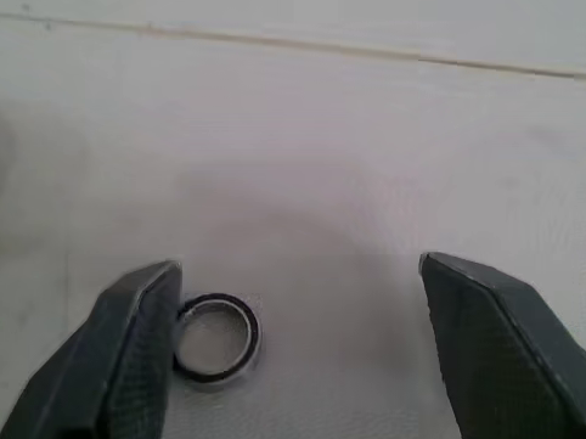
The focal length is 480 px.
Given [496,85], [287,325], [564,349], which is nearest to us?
[564,349]

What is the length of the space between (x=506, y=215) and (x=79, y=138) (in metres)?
0.116

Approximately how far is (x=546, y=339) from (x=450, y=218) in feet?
0.197

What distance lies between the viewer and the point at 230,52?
0.155 meters

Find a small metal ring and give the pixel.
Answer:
[215,337]

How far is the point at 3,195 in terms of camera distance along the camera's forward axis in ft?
0.394

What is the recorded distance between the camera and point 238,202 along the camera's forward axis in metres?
0.122

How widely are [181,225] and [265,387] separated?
0.146ft

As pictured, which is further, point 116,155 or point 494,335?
point 116,155

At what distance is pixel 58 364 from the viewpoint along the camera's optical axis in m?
0.061

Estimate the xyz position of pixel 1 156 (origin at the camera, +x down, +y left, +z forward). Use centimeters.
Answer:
(-1.8, 8.0, 12.7)

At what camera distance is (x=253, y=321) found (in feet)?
0.338

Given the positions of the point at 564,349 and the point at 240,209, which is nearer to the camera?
the point at 564,349

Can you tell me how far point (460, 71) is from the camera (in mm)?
157

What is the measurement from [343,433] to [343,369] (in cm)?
1.3

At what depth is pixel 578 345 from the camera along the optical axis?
66 mm

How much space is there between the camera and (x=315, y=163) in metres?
0.131

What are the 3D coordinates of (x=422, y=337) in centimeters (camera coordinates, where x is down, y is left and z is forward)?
(2.5, -2.8, 10.4)
